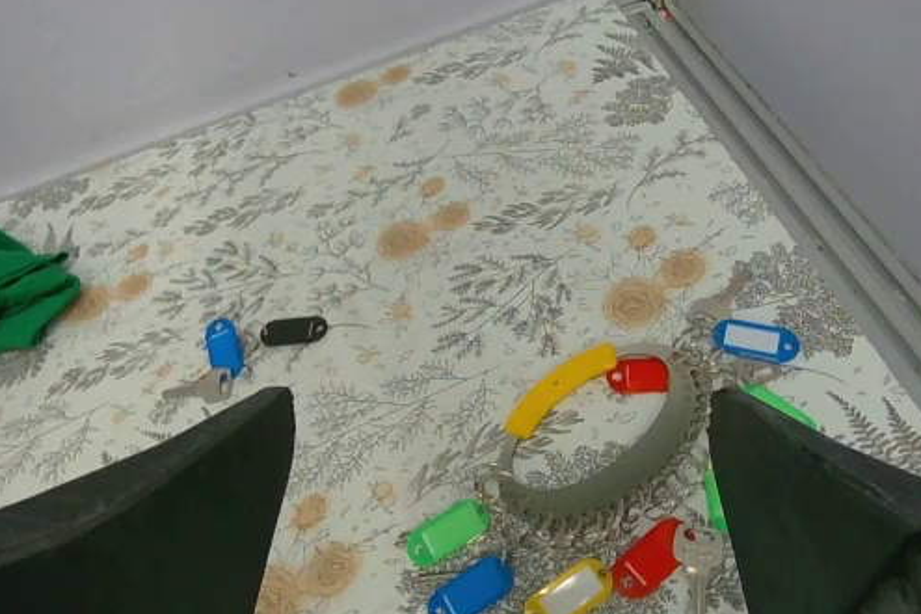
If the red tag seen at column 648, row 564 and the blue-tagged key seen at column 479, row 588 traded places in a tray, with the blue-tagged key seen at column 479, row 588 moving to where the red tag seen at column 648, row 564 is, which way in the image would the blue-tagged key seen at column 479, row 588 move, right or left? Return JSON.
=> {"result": "right"}
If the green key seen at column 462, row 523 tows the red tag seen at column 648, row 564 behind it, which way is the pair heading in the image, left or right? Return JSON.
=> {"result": "left"}
